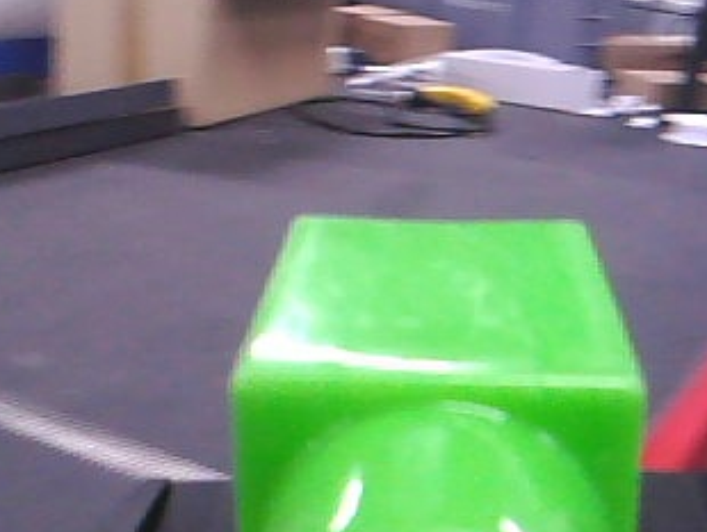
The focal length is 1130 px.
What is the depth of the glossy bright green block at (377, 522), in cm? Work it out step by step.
Physical size: about 3.3 cm
Endpoints: (237, 521), (636, 524)
Size in the image = sqrt((636 - 237)^2 + (524 - 521)^2) = 399 px
Distance = focal length * physical size / size in the image = 1130 * 3.3 / 399 = 9.3 cm
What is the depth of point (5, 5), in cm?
175.2
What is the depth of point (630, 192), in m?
1.500
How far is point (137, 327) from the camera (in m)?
0.965
